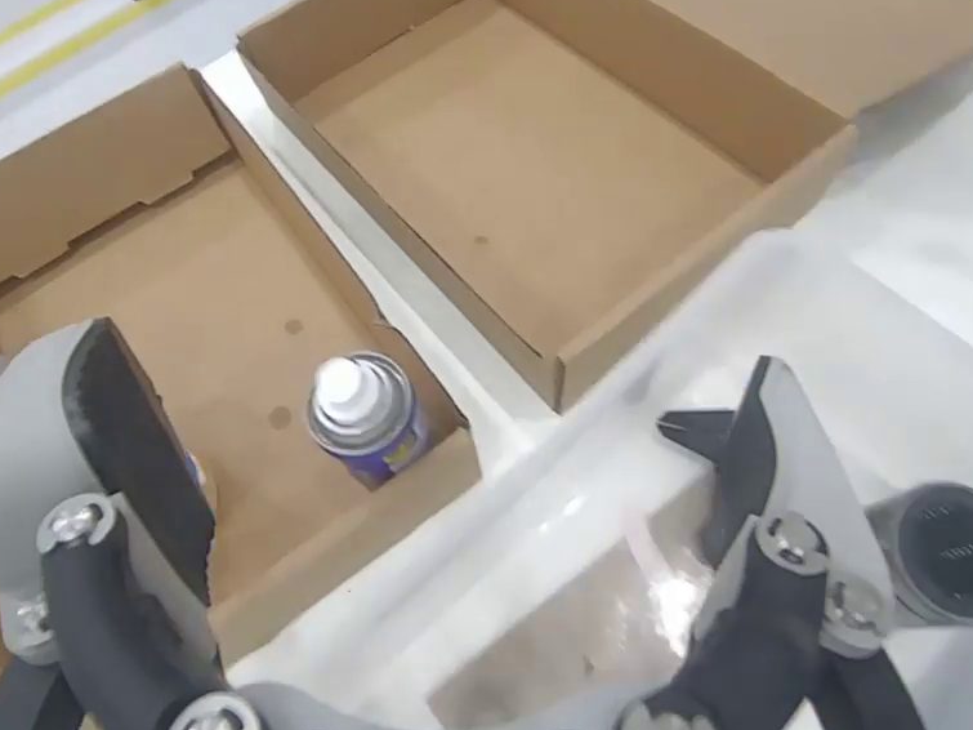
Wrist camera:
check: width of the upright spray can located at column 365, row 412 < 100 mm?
Yes.

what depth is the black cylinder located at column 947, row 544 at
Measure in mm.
It's 215 mm away.

